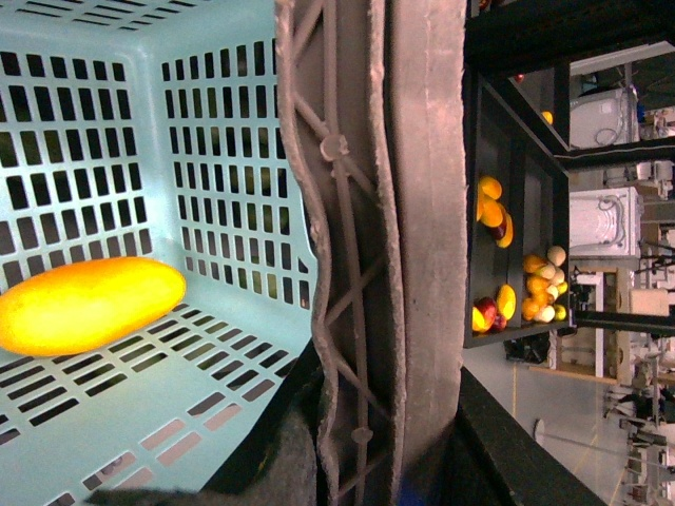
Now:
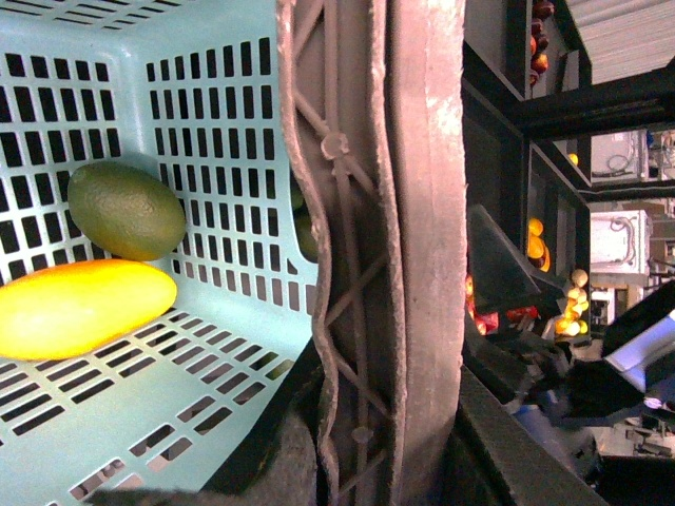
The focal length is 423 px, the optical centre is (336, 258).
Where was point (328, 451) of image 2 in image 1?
moved
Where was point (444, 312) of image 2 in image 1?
moved
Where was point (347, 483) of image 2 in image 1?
moved
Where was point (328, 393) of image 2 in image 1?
moved
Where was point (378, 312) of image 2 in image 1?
moved
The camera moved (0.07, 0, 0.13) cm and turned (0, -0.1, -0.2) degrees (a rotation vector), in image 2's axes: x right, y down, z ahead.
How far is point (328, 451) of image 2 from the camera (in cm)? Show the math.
Same point in image 1: it moved, so can't triangulate
Depth ≈ 7.3 cm
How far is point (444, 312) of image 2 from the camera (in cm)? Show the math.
Same point in image 1: it moved, so can't triangulate
Depth ≈ 7.2 cm
